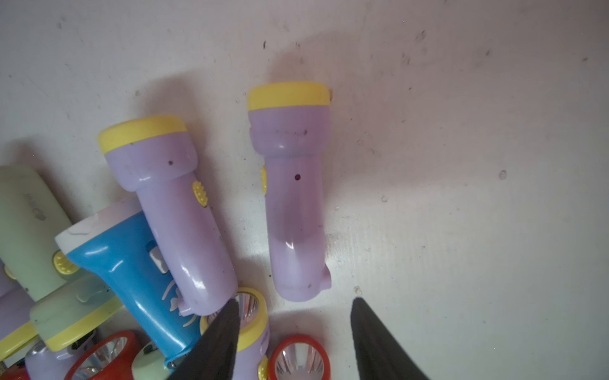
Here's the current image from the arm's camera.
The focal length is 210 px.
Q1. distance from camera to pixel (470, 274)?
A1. 6.2 inches.

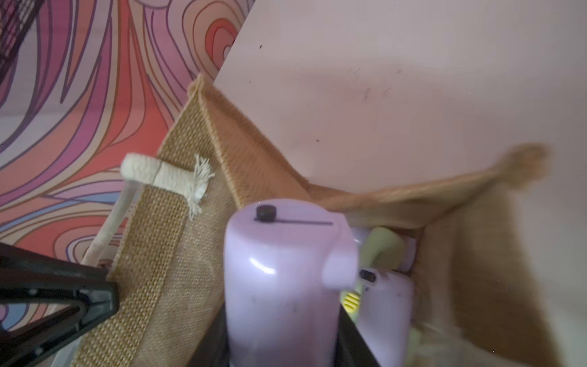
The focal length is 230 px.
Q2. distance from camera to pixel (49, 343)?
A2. 4.3 inches.

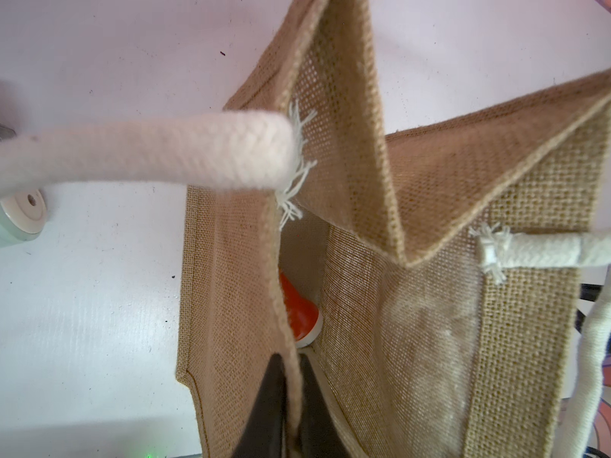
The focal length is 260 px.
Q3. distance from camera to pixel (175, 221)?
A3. 9.7 inches.

